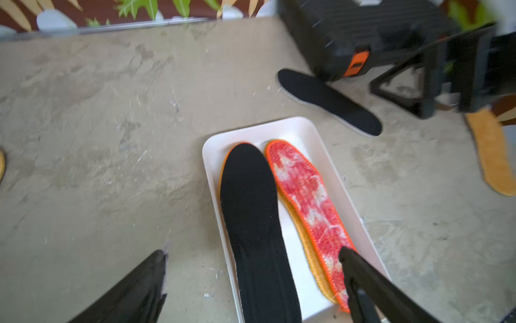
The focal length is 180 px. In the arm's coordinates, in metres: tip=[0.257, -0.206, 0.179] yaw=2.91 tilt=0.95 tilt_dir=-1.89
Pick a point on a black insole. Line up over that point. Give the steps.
Black insole: at (269, 299)
Spot straight below the gripper: (241, 259)
Error right in the image ≈ 0.034 m
Error up in the image ≈ -0.038 m
Image right, in the arm's axes = (cos(yaw), sin(yaw)) = (cos(2.91), sin(2.91)) = (-0.973, 0.230)
Image up, in the arm's axes = (-sin(yaw), cos(yaw)) = (-0.230, -0.973)
Move = error right × image right + error up × image up = 0.034 × (-0.973, 0.230) + (-0.038) × (-0.230, -0.973) = (-0.024, 0.045) m
Target = tip + move = (0.257, -0.206) + (-0.024, 0.045) = (0.233, -0.161) m
Distance to move = √((-0.024)² + 0.045²) = 0.051 m
Lined up before the move (within 0.02 m)? 0.051 ≥ 0.02, so no
